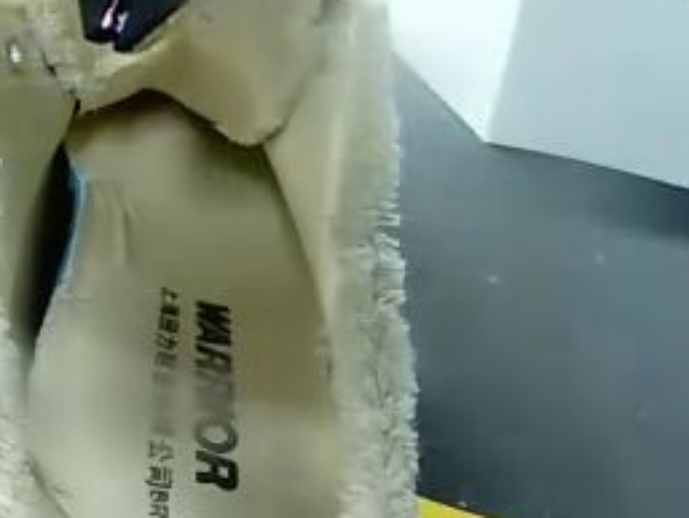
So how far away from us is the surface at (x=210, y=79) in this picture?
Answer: 0.130 m or so.
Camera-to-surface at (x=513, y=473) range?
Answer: The camera is 0.146 m from the surface at (x=513, y=473).
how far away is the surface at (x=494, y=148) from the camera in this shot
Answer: The camera is 0.343 m from the surface at (x=494, y=148).
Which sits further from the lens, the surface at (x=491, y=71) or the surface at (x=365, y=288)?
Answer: The surface at (x=491, y=71).
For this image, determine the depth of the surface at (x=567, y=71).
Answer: Close to 0.329 m.
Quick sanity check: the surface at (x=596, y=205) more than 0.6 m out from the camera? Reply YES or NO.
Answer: NO
